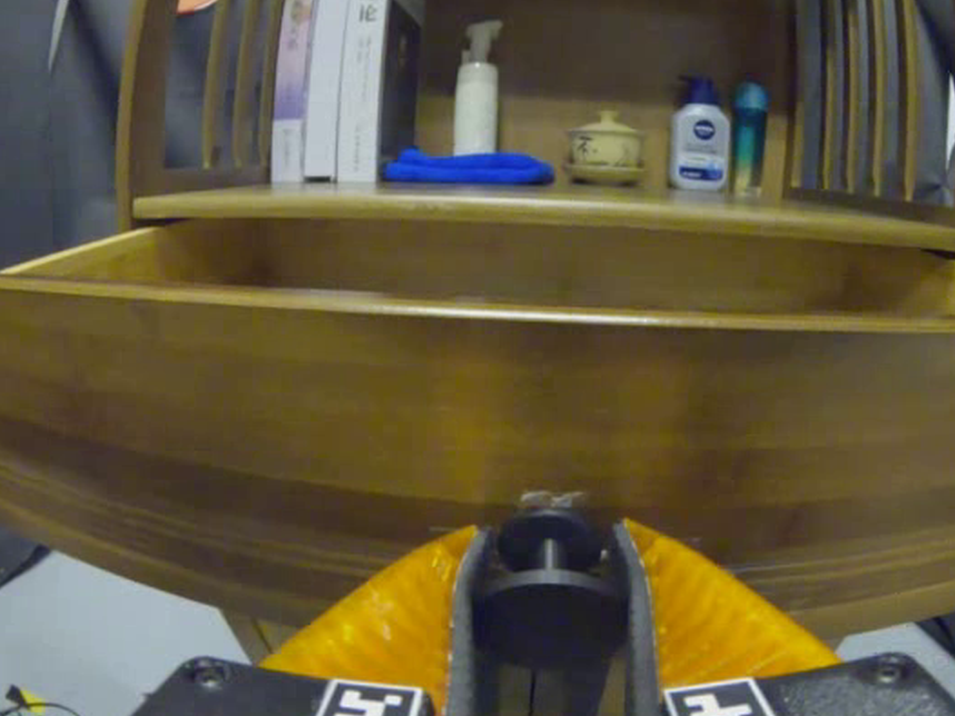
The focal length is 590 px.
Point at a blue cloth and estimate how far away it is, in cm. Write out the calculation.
Pixel: (482, 169)
Endpoints: (389, 165), (552, 171)
Apparent span = √((552 - 389)² + (171 - 165)²) = 163 px
Physical span ≈ 14.2 cm
Depth = focal length · physical span / apparent span = 590 · 14.2 / 163 = 51.4 cm
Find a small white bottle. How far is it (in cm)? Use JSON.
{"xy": [474, 84], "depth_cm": 55.8}
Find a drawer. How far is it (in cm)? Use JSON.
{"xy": [247, 397], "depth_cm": 14.0}
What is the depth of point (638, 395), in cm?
14.3
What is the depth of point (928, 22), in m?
0.796
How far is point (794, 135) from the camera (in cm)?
59.4
